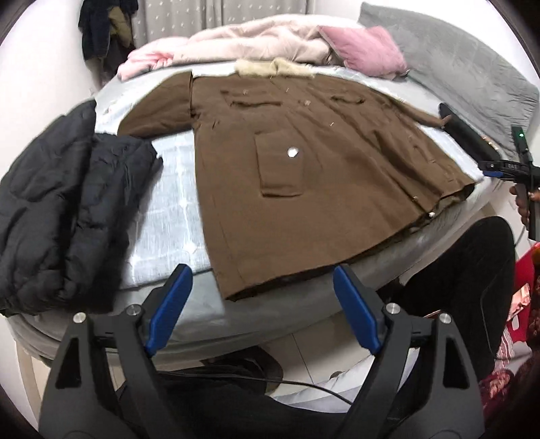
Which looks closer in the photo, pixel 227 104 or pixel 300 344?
pixel 227 104

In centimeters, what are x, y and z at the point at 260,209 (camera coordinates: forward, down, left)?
(21.2, -0.5, 0.2)

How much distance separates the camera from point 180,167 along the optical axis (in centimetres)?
27.2

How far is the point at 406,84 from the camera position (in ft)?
2.958

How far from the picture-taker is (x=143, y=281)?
0.530 feet

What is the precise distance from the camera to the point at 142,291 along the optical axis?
15.8 cm

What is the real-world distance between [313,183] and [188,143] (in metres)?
0.215

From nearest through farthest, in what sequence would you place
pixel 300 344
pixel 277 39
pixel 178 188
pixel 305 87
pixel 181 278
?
pixel 181 278
pixel 178 188
pixel 305 87
pixel 300 344
pixel 277 39

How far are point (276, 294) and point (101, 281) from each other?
157 mm

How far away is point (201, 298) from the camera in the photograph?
161 millimetres

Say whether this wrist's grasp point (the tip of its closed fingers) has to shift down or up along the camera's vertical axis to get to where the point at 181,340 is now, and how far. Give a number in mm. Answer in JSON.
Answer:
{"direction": "down", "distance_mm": 86}

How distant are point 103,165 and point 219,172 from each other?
144 millimetres

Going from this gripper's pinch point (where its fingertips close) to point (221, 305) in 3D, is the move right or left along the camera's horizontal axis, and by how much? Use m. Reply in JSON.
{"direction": "left", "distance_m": 0.035}

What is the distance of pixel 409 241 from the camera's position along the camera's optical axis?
0.216 metres

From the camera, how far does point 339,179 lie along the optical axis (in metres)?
0.246

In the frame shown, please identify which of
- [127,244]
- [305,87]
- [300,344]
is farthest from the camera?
[300,344]

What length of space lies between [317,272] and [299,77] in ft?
1.906

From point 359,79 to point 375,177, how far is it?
71.4cm

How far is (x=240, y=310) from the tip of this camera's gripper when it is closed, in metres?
0.060

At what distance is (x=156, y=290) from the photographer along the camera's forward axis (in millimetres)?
81

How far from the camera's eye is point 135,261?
0.568 ft

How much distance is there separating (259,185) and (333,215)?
0.295 ft

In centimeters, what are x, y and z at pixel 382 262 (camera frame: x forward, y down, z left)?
(20.3, 5.5, -13.7)

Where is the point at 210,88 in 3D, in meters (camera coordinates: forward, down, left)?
(0.411, -0.297, 0.124)

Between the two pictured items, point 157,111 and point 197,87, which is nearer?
point 157,111

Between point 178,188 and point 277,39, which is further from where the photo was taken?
point 277,39

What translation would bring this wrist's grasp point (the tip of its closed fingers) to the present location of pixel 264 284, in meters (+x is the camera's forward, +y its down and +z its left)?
(0.030, 0.022, -0.002)
